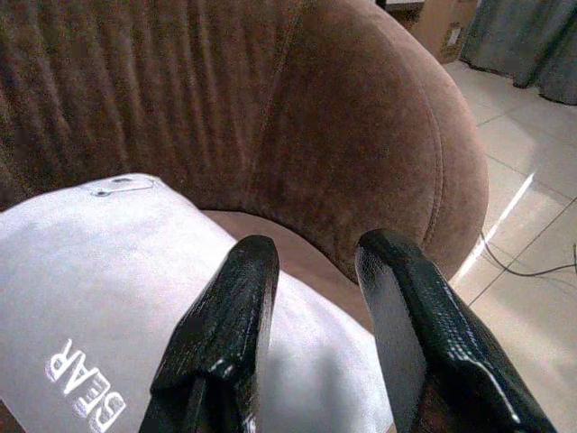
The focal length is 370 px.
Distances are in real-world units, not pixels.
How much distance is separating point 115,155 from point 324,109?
0.981ft

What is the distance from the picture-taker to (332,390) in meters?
0.250

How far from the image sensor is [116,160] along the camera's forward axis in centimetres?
52.4

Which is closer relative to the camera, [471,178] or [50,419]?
[50,419]

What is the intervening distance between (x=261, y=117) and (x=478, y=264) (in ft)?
2.881

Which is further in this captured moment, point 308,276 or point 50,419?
point 308,276

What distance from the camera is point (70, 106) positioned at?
0.483 metres

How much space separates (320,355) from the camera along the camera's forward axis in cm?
26.4

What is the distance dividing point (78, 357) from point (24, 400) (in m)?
0.052

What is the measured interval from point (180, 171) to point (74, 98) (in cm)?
16.4

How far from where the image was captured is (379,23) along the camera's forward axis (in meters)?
0.482

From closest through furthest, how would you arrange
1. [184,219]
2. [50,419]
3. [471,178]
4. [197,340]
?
[197,340]
[50,419]
[184,219]
[471,178]

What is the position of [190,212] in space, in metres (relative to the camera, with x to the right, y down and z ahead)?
(-0.101, -0.002, 0.378)

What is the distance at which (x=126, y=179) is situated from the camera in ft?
1.356

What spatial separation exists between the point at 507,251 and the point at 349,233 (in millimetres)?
893

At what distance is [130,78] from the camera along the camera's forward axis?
1.626 ft

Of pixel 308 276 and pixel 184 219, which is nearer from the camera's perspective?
pixel 184 219

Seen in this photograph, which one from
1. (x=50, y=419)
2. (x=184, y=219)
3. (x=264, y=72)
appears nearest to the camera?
(x=50, y=419)

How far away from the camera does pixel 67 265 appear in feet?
0.907

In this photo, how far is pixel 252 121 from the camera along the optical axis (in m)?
0.533

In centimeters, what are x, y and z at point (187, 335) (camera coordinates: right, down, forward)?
(-1.7, 2.1, 6.3)

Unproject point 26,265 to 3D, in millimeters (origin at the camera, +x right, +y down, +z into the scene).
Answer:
(-200, 39, 280)

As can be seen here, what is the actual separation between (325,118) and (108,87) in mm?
291
